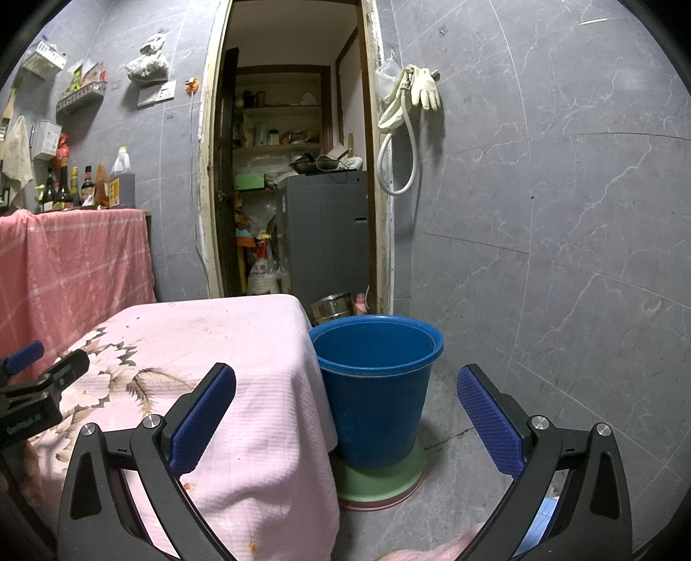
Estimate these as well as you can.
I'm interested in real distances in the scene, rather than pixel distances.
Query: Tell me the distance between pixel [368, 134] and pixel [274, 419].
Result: ~117.5cm
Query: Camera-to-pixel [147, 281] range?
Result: Close to 72.4cm.
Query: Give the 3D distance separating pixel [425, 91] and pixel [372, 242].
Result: Somewhere around 69.9cm.
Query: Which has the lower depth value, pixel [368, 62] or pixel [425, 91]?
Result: Pretty sure it's pixel [425, 91].
